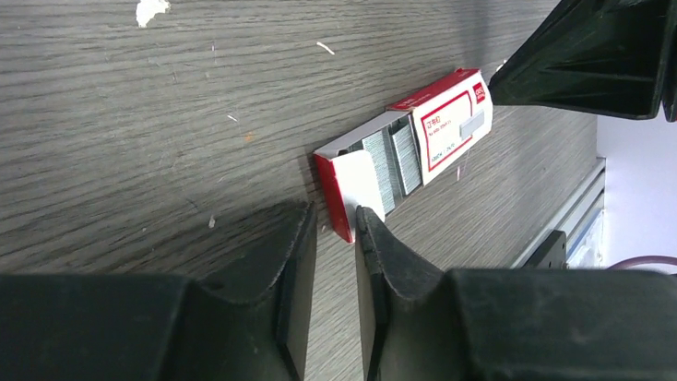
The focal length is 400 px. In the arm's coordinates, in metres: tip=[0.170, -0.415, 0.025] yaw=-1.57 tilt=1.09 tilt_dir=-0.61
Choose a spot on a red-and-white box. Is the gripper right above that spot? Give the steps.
Red-and-white box: pixel (447, 110)
Going straight down, the gripper lands at: (330, 215)
Offset right in the image ~ 0.066 m
Offset up in the image ~ 0.042 m
Image right, in the arm's axes = (cos(yaw), sin(yaw)) = (cos(-1.57), sin(-1.57)) = (0.001, -1.000)
Image up, in the arm's axes = (-sin(yaw), cos(yaw)) = (1.000, 0.001)
Move = offset right * image right + offset up * image up = 0.066 * (0.001, -1.000) + 0.042 * (1.000, 0.001) = (0.042, -0.066) m
Target = tip + move = (0.170, -0.415) + (0.042, -0.066) = (0.212, -0.481) m
Distance to move = sqrt(0.042**2 + (-0.066)**2) = 0.078 m
Lined up (within 0.02 m)? 0.078 >= 0.02, so no
